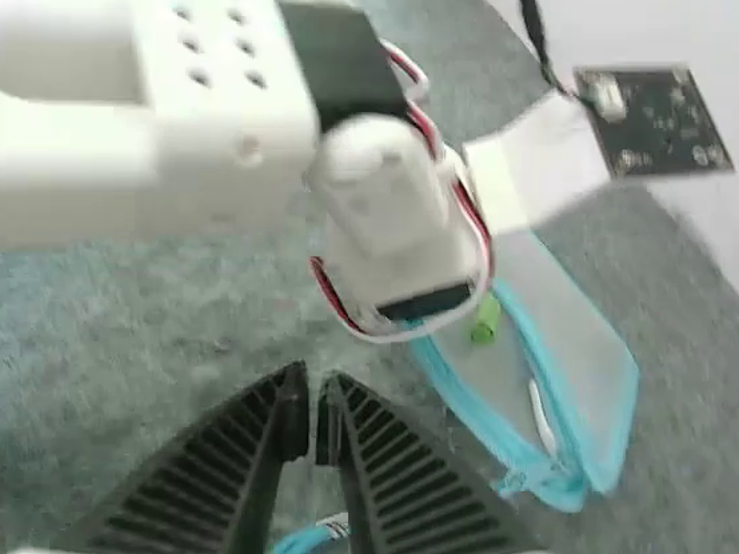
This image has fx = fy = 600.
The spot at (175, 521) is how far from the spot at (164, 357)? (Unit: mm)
248 millimeters
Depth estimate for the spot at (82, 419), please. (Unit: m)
0.293 meters
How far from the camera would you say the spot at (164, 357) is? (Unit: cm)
31.9 centimeters
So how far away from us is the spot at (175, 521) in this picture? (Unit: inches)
3.4 inches
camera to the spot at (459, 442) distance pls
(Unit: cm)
34.7 centimeters
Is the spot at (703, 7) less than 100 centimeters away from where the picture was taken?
yep
